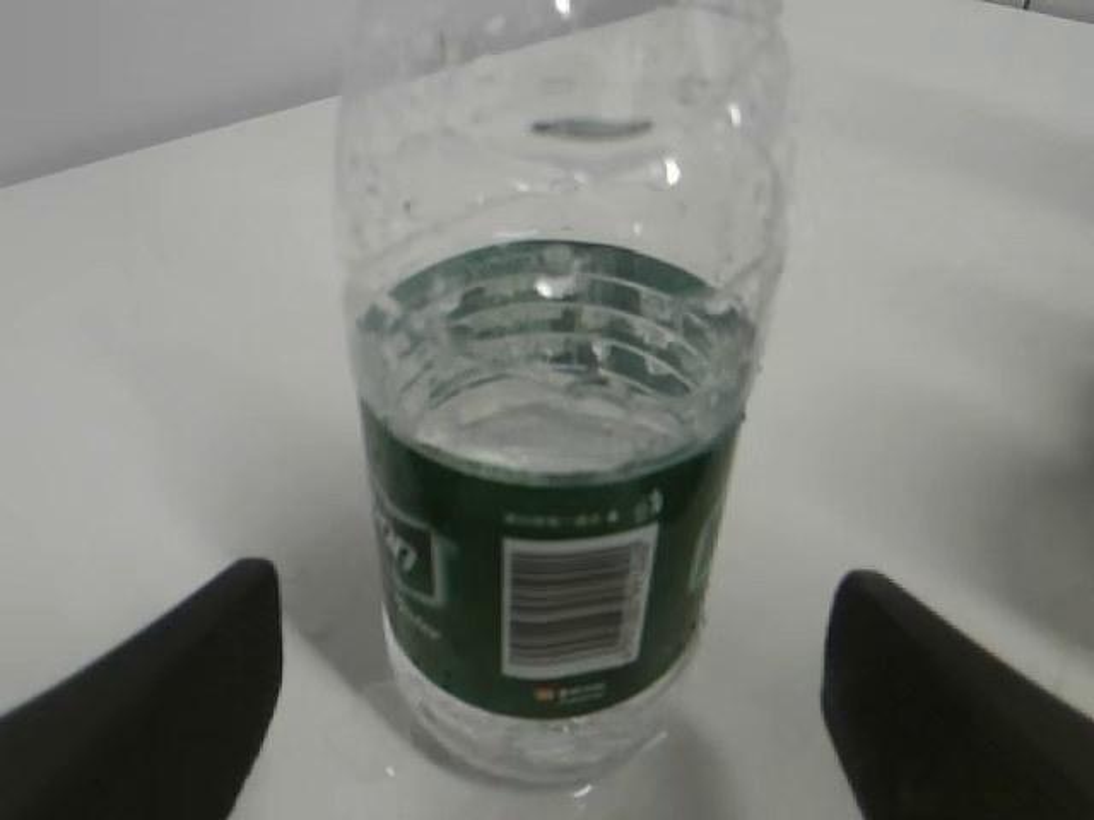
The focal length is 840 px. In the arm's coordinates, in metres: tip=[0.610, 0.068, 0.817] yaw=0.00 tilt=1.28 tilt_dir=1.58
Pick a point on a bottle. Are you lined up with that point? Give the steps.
Bottle: pixel (556, 511)
Spot straight below the gripper: (563, 603)
Offset right in the picture ≈ -0.001 m
Offset up in the picture ≈ -0.003 m
Picture right, in the arm's axes = (cos(yaw), sin(yaw)) = (cos(0.00), sin(0.00)) = (1.000, 0.000)
Picture up, in the arm's axes = (-sin(yaw), cos(yaw)) = (0.000, 1.000)
Move = offset right × picture right + offset up × picture up = -0.001 × (1.000, 0.000) + (-0.003) × (0.000, 1.000) = (-0.001, -0.003) m
New position = tip + move = (0.610, 0.068) + (-0.001, -0.003) = (0.609, 0.065) m
Length of the move = √((-0.001)² + (-0.003)²) = 0.003 m
Lined up (within 0.02 m)? 0.003 < 0.02, so yes
